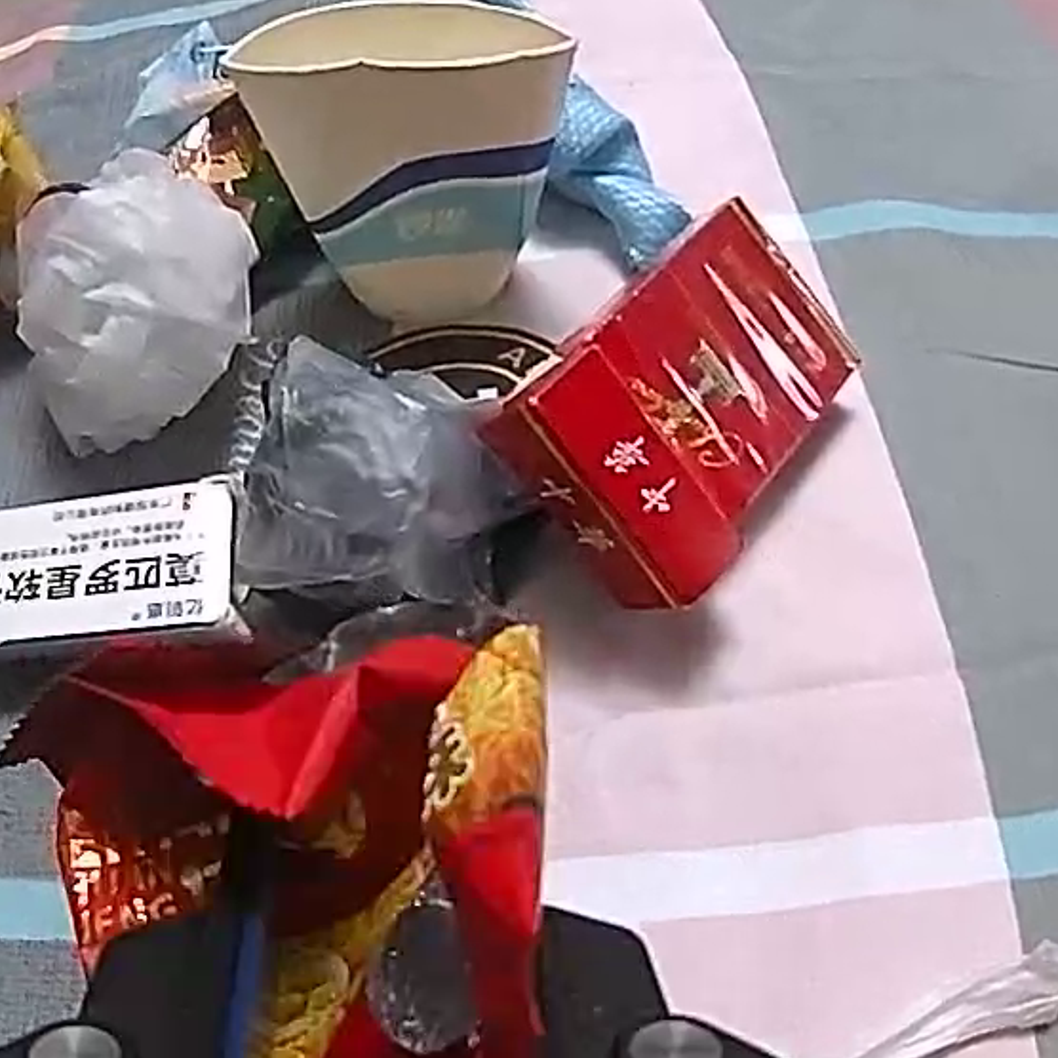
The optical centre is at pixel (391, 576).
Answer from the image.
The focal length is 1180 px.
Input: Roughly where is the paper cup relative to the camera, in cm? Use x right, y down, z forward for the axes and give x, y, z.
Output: (0.7, -10.4, 31.1)
